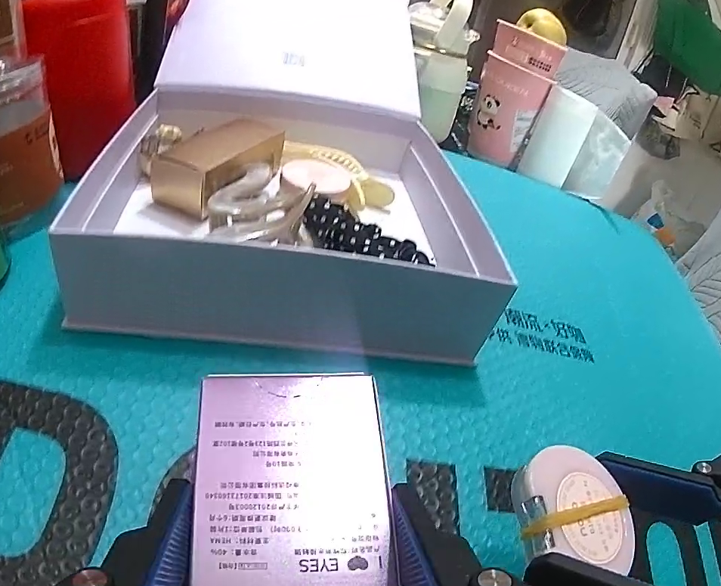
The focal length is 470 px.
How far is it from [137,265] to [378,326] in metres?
0.116

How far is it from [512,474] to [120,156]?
28.9 centimetres

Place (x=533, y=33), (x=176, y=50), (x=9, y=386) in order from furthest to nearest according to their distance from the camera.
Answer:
(x=533, y=33), (x=176, y=50), (x=9, y=386)

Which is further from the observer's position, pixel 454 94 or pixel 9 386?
pixel 454 94

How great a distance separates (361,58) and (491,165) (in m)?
0.184

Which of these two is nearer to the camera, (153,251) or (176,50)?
(153,251)

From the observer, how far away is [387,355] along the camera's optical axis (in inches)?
9.37

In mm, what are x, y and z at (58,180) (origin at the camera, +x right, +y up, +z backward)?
(-196, 85, -258)

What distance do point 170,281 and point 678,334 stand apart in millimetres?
422

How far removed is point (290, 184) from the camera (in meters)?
0.295

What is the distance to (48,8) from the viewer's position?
0.215 m

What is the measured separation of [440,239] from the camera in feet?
1.035

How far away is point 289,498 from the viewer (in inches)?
4.07

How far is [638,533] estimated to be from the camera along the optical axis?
0.638 feet

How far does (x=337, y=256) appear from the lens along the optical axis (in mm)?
196

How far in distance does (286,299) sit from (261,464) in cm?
10.7

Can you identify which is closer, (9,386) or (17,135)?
(9,386)

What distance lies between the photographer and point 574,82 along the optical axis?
2.476ft

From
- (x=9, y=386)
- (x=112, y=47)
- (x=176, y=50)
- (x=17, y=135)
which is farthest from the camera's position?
(x=176, y=50)

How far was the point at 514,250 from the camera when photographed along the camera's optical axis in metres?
0.368

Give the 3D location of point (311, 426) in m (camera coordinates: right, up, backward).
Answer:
(-0.013, -0.035, -0.118)

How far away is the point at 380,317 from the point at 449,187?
136 millimetres

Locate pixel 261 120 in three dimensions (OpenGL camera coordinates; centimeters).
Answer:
(-7.7, 14.5, -36.1)
